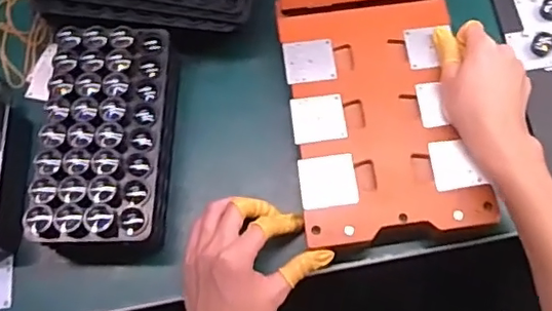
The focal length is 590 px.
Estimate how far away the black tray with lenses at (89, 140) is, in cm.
53.0
